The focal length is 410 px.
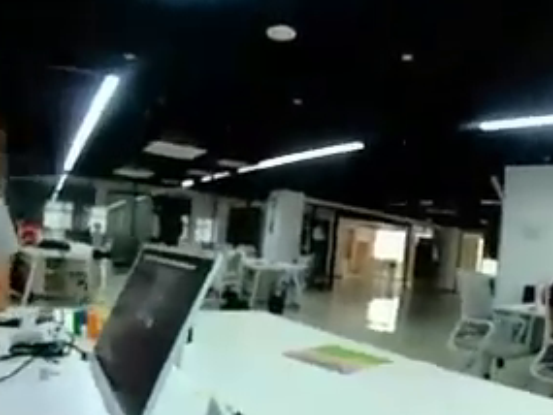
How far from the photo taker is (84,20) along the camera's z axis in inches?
108.81

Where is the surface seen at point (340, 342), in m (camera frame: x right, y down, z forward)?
(0.188, 0.393, 1.147)

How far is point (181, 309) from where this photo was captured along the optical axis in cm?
43.7

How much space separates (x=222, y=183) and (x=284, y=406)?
4523mm

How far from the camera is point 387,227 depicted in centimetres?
482.8

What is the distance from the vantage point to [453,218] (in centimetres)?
478.4

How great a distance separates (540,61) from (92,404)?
3.209 meters

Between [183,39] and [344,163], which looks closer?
[183,39]

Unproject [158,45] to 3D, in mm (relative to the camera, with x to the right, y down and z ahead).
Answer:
(-997, -1403, 3206)

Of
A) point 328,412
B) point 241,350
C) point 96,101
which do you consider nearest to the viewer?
point 328,412

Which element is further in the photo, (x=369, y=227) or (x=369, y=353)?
(x=369, y=227)

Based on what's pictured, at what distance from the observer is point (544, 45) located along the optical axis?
221.2cm

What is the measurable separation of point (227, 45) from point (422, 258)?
10.815ft

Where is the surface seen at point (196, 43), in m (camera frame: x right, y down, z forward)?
(-0.656, -1.377, 3.178)

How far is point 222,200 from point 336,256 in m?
1.546

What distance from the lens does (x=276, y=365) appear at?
2.809 feet

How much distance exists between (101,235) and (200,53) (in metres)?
2.692

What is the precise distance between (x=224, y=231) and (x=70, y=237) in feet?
6.551

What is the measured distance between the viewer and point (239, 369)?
798 mm

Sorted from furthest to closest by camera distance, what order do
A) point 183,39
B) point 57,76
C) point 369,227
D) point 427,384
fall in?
point 369,227, point 57,76, point 183,39, point 427,384

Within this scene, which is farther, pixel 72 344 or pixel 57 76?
pixel 57 76

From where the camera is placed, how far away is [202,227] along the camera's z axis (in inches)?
193.85

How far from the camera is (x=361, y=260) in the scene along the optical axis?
15.742 feet
